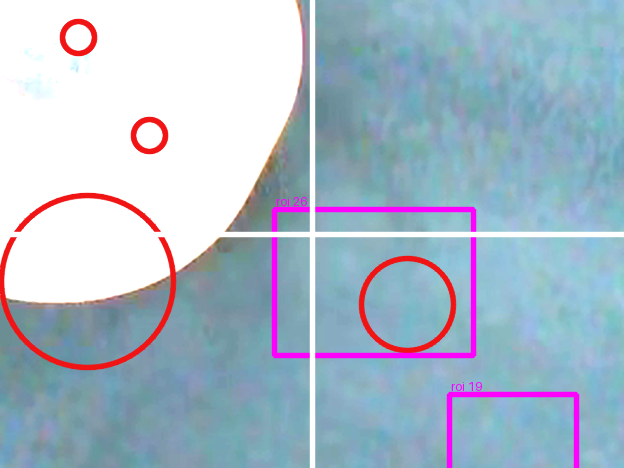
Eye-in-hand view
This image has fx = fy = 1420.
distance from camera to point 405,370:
0.250 meters
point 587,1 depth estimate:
0.297 meters
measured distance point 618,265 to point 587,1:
0.059 meters
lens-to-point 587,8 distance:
0.296 meters
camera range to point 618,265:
0.271 meters
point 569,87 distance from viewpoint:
0.286 meters
